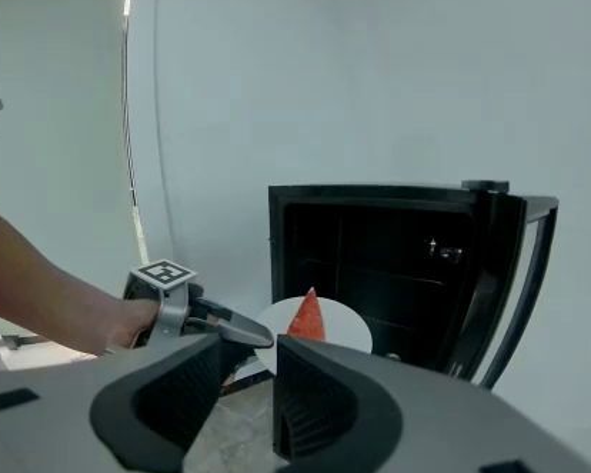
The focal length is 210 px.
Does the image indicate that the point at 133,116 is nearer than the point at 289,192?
No

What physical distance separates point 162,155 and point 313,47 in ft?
2.745

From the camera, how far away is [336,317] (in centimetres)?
28.4

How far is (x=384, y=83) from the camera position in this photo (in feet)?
2.740

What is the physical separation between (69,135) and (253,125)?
741mm

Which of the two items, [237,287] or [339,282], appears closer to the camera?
[339,282]

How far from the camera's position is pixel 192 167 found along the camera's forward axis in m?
0.667

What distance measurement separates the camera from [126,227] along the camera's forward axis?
69.9 cm

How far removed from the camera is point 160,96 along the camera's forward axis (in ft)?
1.793

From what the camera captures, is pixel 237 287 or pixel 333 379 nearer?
pixel 333 379

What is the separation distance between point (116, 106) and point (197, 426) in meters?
1.012

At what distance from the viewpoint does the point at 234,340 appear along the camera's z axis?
221 millimetres

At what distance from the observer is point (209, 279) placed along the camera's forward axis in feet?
2.604

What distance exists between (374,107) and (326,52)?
355 mm

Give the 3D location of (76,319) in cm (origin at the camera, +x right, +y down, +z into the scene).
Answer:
(-20.1, 8.1, 13.2)

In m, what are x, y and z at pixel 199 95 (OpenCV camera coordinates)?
(-0.317, -0.498, 0.618)

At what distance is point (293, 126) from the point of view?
852 mm

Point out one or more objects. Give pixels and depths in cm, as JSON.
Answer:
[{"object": "plate", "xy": [346, 330], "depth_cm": 27.0}]
